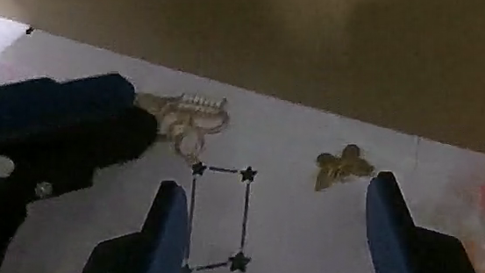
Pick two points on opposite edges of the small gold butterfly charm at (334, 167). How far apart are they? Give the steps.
Physical size ≈ 1.4 cm
Endpoints: (316, 172), (368, 159)
Apparent size = √((368 - 316)² + (172 - 159)²) = 54 px
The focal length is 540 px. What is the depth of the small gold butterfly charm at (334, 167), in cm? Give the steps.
Depth = focal length × physical size / apparent size = 540 × 1.4 / 54 = 14.0 cm
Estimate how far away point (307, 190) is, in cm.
14.0
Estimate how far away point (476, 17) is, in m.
0.094
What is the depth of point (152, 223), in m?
0.102
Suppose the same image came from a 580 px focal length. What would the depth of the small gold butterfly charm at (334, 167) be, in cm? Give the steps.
Depth = focal length × physical size / apparent size = 580 × 1.4 / 54 = 15.0 cm
